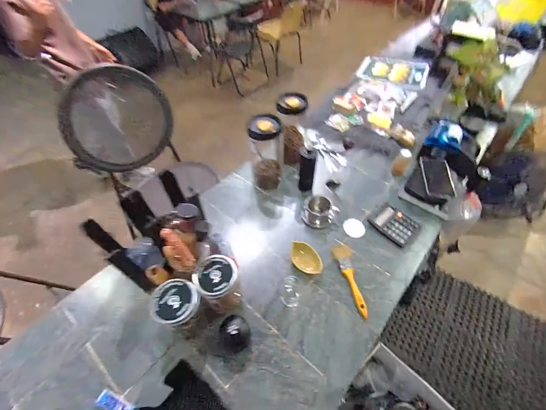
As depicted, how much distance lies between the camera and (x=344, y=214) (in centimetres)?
83.5

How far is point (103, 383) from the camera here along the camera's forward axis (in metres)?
0.551

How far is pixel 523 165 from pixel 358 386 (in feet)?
6.737

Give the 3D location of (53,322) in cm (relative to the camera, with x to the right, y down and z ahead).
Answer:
(-52.2, 27.9, 62.6)

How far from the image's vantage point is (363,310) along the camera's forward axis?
24.90 inches

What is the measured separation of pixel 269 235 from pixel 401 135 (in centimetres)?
66.2

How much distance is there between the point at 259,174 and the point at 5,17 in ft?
5.018

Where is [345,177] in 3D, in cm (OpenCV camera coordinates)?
(25.7, -9.5, 92.9)

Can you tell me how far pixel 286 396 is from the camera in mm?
535

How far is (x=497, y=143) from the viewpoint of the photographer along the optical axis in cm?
211.2

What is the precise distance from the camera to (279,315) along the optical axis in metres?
0.629

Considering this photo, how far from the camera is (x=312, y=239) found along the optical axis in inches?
29.79

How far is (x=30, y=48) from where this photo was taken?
139.2 cm

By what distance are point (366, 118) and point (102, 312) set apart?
113.3 cm

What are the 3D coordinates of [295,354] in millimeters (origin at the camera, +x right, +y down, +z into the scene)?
(49, 329, 579)

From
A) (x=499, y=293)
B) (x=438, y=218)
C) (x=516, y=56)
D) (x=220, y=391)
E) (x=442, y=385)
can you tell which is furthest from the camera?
(x=499, y=293)

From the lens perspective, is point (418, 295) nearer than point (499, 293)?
Yes

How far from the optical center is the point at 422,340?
1.494 meters

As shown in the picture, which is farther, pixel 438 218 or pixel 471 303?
pixel 471 303

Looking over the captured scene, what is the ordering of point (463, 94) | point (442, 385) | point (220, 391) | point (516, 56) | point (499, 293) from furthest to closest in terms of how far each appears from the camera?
point (499, 293)
point (516, 56)
point (442, 385)
point (463, 94)
point (220, 391)

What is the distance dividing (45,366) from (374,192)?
0.972 m

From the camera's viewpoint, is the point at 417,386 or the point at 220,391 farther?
the point at 417,386

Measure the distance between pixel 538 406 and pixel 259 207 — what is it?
1.707m
